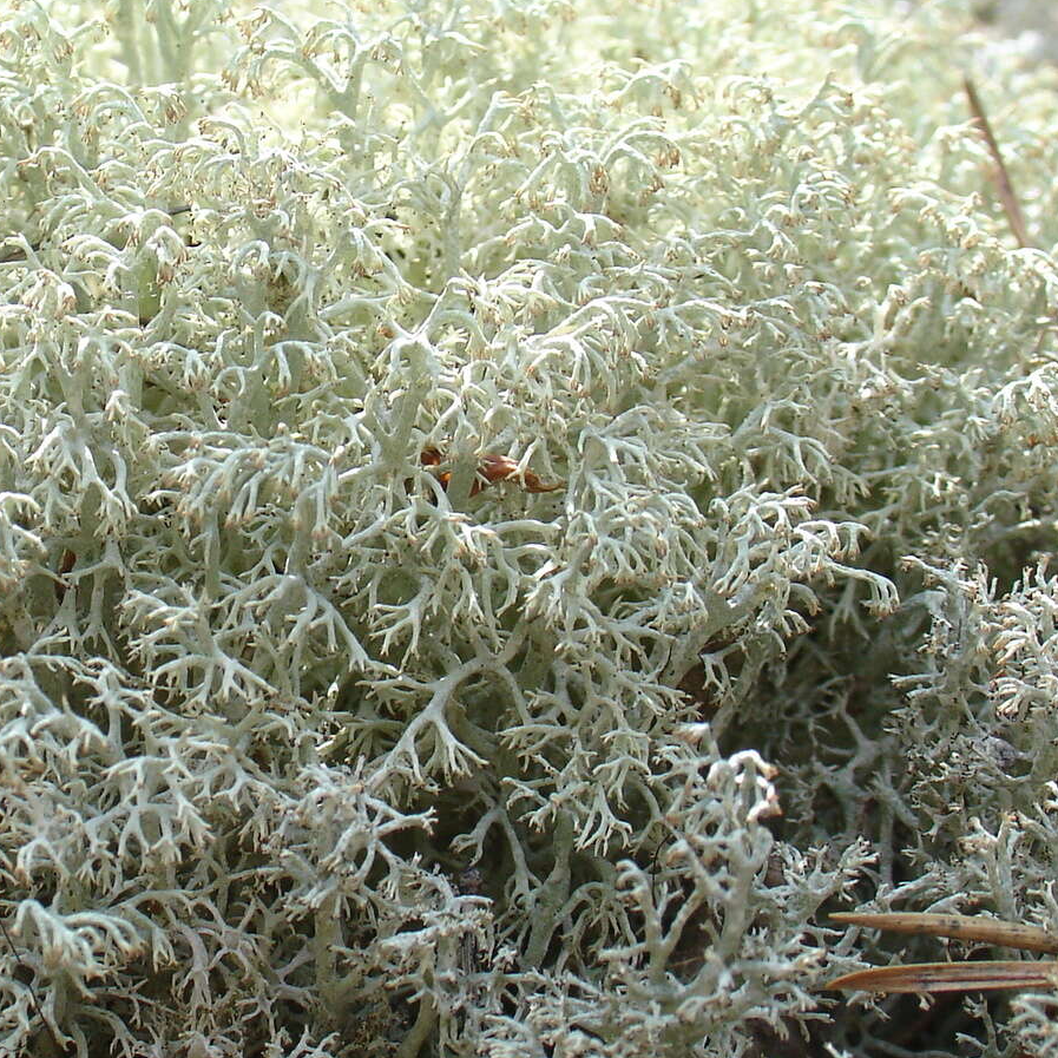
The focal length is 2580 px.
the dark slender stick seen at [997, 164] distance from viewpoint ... 18.8 centimeters
